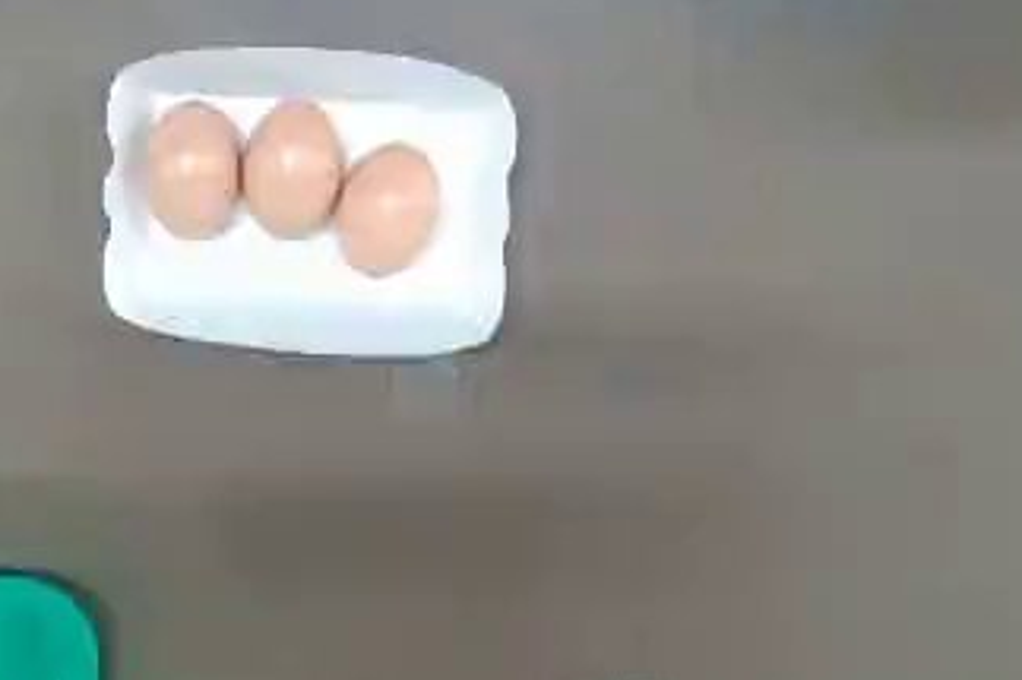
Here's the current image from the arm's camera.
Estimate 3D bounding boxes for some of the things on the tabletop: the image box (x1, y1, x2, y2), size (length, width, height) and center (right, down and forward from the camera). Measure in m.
white object: [104, 47, 516, 357]; [0.175, 0.129, 0.027]; [-0.088, -0.061, 0.531] m

